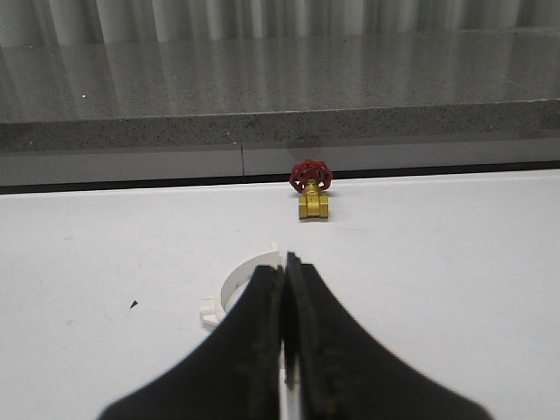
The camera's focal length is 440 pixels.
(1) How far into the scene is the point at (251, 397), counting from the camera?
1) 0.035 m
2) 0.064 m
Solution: 2
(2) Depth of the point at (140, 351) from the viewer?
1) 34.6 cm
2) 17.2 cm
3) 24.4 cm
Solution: 1
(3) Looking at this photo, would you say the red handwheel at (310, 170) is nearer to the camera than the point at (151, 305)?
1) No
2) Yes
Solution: 1
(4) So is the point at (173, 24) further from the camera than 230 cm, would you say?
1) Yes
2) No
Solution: 2
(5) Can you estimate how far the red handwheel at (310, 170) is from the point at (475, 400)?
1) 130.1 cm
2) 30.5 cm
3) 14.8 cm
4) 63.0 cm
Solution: 2
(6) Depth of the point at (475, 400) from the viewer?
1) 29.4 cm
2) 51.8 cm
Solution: 1
